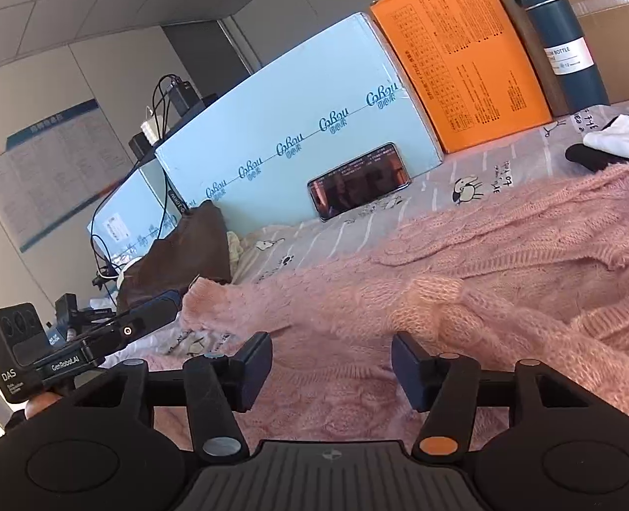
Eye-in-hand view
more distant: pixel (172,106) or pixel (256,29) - pixel (256,29)
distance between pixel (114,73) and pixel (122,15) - 1.8 ft
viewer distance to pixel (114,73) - 8.4 ft
